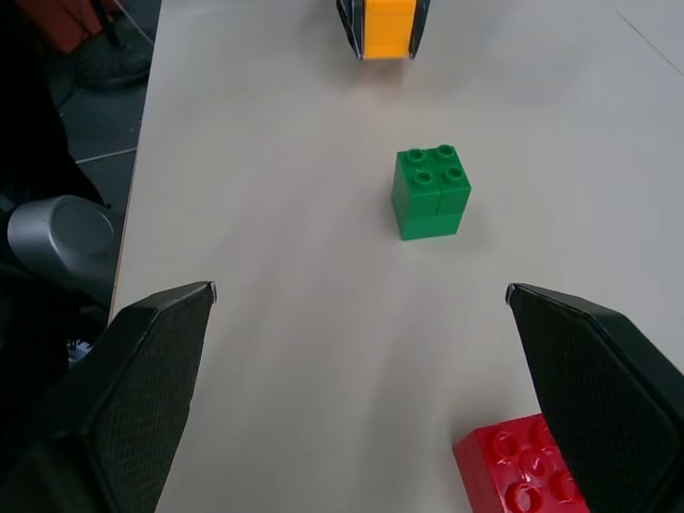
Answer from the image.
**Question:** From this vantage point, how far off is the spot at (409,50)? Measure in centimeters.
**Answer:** roughly 25.2 cm

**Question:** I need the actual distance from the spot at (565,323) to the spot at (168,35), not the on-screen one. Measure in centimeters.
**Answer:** roughly 38.5 cm

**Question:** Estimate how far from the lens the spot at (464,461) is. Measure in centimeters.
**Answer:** roughly 14.5 cm

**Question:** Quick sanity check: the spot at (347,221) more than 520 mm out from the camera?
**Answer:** no

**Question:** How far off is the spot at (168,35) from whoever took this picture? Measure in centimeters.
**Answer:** roughly 35.2 cm

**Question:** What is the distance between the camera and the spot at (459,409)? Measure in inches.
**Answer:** roughly 6.5 in

